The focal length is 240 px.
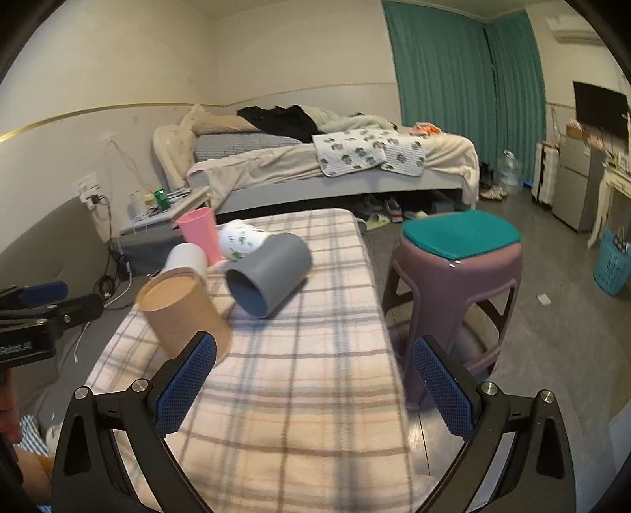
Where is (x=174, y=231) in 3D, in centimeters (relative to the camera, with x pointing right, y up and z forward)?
(-55.3, 13.2, 83.5)

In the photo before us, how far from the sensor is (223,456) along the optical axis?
0.143 m

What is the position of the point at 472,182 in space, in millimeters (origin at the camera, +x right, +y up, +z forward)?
(1030, 544, 1290)

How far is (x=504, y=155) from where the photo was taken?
183.7cm

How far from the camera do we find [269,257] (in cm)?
27.7

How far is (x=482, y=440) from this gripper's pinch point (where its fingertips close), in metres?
0.100

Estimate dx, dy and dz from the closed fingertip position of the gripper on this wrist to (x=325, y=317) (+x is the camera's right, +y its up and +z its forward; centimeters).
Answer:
(1.1, -2.2, 14.5)

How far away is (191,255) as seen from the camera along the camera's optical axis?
0.323 metres

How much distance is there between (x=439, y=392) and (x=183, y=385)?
9.8 cm

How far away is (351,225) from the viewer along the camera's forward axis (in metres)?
0.473

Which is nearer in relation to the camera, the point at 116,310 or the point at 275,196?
the point at 116,310

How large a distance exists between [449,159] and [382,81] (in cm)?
175.8

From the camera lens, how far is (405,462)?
12.5 cm

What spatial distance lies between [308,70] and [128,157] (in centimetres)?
222.6

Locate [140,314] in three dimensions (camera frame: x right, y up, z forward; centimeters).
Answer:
(-28.3, -8.0, 31.5)

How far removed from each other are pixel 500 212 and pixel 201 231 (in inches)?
87.13

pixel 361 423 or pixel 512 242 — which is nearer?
pixel 361 423

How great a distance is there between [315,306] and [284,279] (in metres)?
0.050

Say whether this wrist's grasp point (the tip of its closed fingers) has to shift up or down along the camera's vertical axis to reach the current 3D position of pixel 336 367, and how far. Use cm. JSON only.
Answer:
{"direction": "down", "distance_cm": 6.0}

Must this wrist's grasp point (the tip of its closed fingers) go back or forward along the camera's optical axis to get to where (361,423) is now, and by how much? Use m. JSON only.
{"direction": "forward", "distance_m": 0.033}

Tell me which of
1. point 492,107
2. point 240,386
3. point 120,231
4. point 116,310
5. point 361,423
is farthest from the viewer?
point 492,107

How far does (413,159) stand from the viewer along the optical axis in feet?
4.246

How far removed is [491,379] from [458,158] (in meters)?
1.314

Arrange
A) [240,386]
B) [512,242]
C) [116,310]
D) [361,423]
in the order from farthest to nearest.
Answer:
[116,310] > [512,242] > [240,386] > [361,423]

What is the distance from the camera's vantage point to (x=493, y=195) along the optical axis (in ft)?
5.923

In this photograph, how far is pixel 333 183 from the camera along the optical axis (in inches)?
55.56

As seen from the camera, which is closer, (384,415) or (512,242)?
(384,415)
